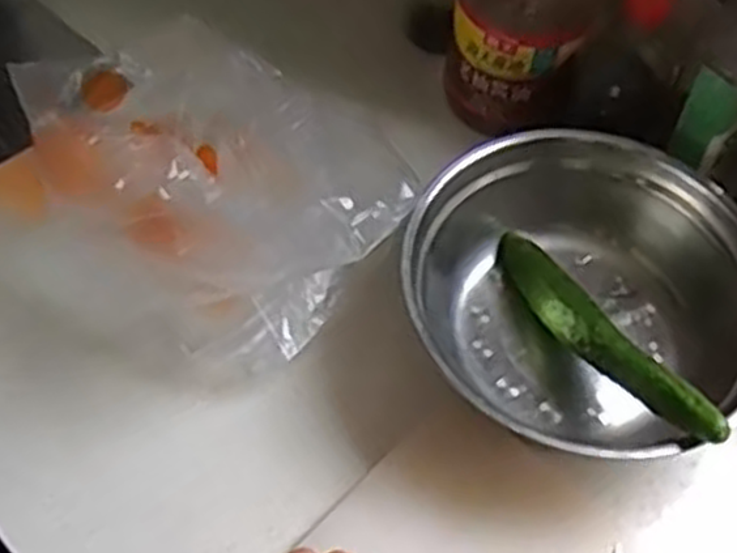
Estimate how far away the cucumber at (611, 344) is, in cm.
67.5
